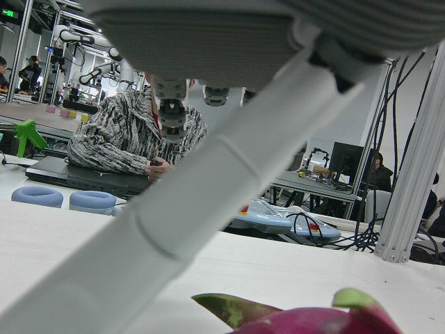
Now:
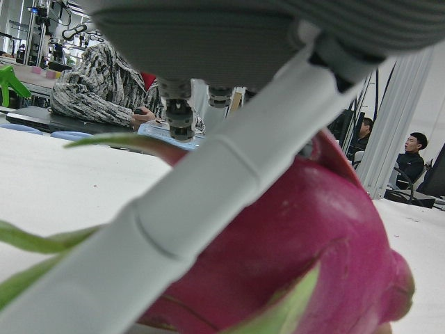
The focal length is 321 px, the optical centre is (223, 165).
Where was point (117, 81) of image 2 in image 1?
[133, 129]
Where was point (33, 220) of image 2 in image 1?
out of view
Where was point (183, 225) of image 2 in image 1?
moved
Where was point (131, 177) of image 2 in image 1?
hidden
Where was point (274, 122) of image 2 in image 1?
moved
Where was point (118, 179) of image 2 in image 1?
hidden
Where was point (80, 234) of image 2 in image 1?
out of view
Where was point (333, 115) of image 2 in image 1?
on the gripper
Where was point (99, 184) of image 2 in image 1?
hidden
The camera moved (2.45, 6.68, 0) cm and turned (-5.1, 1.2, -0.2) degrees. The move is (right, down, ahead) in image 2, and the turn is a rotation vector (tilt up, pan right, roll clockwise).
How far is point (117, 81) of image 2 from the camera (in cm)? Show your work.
Same point in image 1: (133, 129)
Lens distortion: small
With the camera's turn undone = (133, 129) rotated by (5.1, -1.2, 0.2) degrees = (125, 99)
Parallax in y = 99 - 81 = 18 px
Pixels from centre = 99 - 165 = -66 px
Depth = (focal length * move down - pixels from centre * move ahead) / parallax = (321 * 6.68 - (-66) * 0) / 18 = (2144.28 - 0) / 18 = 2144.28 / 18 = 119.1 cm
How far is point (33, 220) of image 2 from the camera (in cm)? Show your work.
Same point in image 1: out of view, so can't triangulate
Estimated depth ~ 23.0 cm
